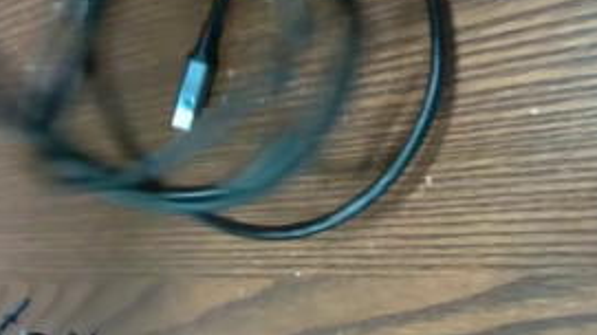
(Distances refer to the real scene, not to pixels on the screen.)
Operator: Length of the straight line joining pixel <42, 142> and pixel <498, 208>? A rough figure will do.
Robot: 26 centimeters
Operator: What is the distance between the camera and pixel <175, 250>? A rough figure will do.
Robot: 32 centimeters
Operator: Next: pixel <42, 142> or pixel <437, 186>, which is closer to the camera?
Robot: pixel <437, 186>
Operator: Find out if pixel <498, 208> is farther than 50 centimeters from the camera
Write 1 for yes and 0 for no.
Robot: 0
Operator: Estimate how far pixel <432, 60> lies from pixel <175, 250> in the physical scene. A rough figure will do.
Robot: 15 centimeters
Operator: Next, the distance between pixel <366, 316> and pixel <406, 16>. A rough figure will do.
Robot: 10 centimeters
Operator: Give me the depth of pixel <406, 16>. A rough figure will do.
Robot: 22 centimeters
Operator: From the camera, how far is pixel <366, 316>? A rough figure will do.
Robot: 24 centimeters
